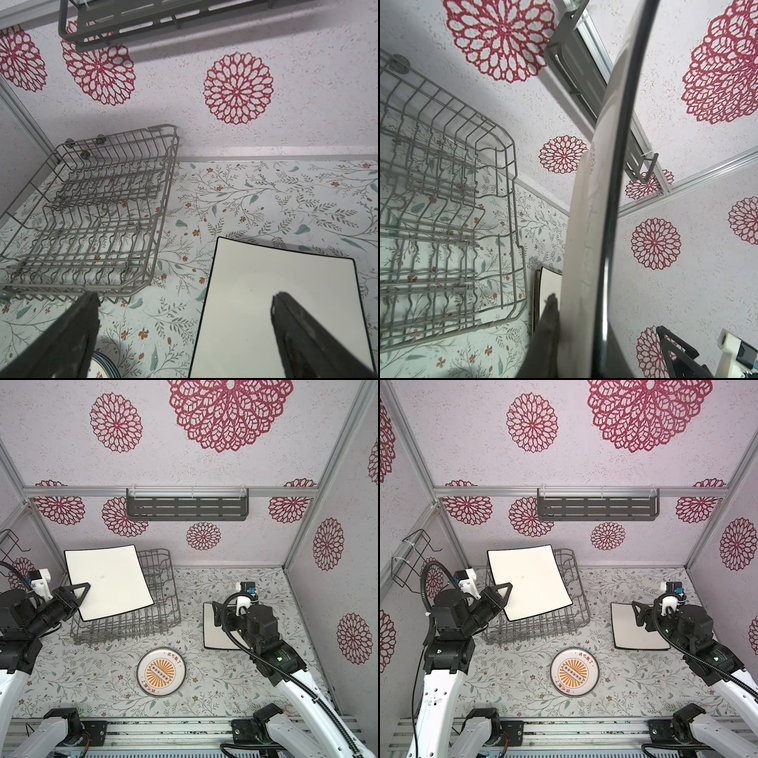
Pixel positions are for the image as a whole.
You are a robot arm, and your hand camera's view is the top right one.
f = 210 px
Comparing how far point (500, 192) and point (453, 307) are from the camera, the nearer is point (453, 307).
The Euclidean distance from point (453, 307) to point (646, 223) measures 798 mm.
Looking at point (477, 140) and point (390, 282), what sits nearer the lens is point (390, 282).
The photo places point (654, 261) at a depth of 877 mm.
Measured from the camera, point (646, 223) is 963 mm away.
